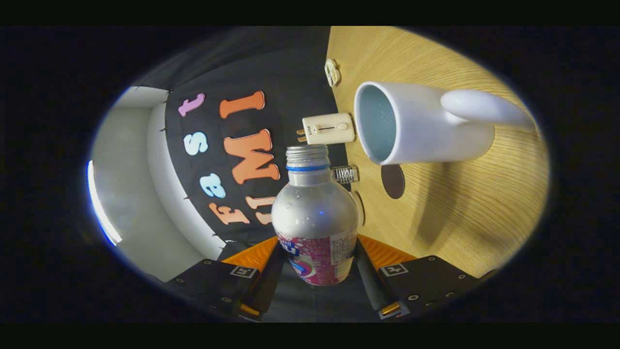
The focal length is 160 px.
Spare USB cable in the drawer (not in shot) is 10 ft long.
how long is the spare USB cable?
The spare USB cable is 10 ft long.
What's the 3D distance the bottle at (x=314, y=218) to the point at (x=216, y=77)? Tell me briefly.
About 112.1 cm apart.
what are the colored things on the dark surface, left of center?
cutout letters
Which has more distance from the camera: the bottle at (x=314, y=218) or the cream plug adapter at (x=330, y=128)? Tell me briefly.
The cream plug adapter.
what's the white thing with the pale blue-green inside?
It's a mug.
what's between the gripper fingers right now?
a silver bottle with a pink label
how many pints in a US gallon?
8 pints
